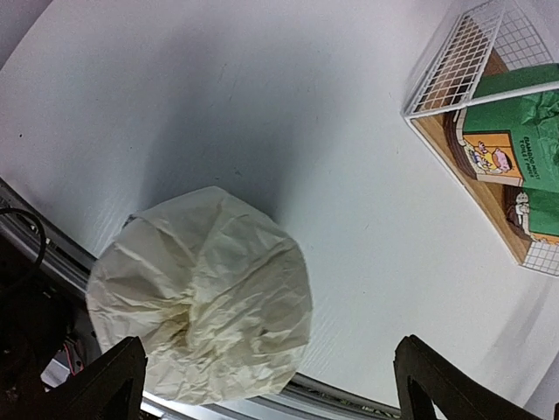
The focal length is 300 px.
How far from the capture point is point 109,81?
0.21m

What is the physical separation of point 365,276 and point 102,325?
22.9cm

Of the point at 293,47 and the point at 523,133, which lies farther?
the point at 293,47

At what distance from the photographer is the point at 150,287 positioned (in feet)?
0.41

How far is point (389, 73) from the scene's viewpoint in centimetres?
25.6

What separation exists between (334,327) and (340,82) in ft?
0.76

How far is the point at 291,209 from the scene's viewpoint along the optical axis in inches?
9.79

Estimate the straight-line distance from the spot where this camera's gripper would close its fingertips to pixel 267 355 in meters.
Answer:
0.05

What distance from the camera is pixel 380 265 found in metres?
0.27

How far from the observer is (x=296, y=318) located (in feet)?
0.46

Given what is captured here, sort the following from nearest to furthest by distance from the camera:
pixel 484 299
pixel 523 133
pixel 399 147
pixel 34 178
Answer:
pixel 523 133 < pixel 34 178 < pixel 399 147 < pixel 484 299

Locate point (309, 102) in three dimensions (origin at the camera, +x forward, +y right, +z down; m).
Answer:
(0.243, 0.033, -0.087)

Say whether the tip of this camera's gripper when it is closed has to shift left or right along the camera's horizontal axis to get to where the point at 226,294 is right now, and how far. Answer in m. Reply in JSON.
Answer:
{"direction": "left", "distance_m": 0.020}

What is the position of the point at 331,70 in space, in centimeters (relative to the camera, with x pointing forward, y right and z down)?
(24.4, 5.4, -12.0)

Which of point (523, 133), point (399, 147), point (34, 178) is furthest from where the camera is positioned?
point (399, 147)

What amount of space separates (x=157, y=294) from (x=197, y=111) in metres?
0.15

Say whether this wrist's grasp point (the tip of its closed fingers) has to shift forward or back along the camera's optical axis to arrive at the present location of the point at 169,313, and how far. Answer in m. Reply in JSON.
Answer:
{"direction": "forward", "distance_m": 0.033}

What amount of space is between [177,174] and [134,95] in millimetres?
75

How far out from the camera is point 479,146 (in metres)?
0.22

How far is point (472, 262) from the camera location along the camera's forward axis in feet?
1.00

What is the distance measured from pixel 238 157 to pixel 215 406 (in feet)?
0.77

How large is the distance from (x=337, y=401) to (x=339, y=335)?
91mm

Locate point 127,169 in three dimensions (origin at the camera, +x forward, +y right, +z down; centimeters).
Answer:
(21.8, -11.4, -2.9)

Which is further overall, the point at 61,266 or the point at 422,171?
the point at 422,171

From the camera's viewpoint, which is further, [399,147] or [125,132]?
[399,147]

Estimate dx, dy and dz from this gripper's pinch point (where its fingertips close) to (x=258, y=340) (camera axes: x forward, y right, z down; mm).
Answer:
(42, -6, 13)

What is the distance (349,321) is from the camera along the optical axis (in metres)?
0.27
